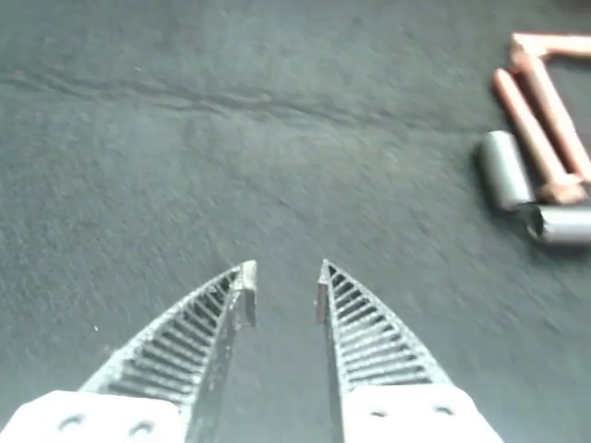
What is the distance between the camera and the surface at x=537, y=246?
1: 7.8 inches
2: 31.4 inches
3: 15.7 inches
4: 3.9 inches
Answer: 1
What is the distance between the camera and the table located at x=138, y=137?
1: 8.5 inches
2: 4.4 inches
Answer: 1
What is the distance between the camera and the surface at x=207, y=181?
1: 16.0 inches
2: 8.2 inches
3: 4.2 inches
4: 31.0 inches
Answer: 2
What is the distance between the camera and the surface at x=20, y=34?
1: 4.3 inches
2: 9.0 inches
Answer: 2
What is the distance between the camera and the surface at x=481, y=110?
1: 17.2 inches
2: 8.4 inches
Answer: 2
